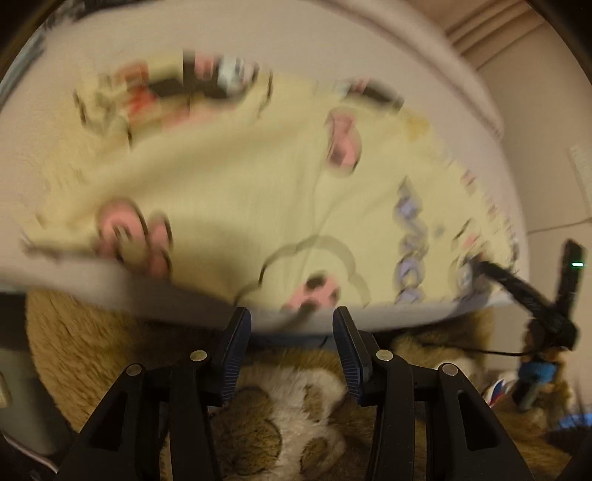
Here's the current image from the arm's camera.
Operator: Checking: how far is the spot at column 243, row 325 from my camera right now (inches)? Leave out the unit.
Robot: 3.8
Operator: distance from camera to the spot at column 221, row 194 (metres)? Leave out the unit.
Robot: 0.130
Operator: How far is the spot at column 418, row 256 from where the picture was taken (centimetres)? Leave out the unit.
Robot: 19.1
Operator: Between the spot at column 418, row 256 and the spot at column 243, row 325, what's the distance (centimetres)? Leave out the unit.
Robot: 17.0
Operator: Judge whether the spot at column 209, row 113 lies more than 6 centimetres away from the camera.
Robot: Yes.
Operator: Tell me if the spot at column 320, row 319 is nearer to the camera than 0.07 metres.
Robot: No.
